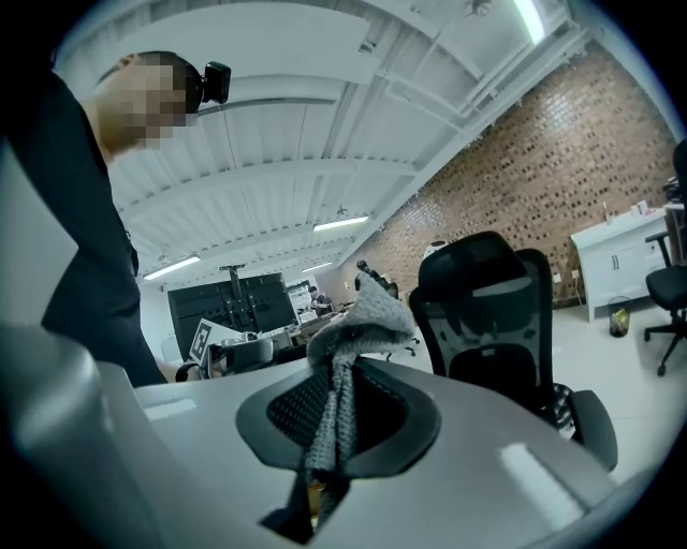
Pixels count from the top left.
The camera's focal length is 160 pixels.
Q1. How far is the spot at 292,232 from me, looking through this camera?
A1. 3267 mm

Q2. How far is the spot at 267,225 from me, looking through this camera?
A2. 2875 mm

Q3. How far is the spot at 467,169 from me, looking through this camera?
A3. 1743 mm

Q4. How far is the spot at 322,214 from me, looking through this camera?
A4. 3297 mm

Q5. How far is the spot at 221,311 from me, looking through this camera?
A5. 1216 mm

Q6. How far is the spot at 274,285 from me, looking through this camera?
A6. 1721 mm

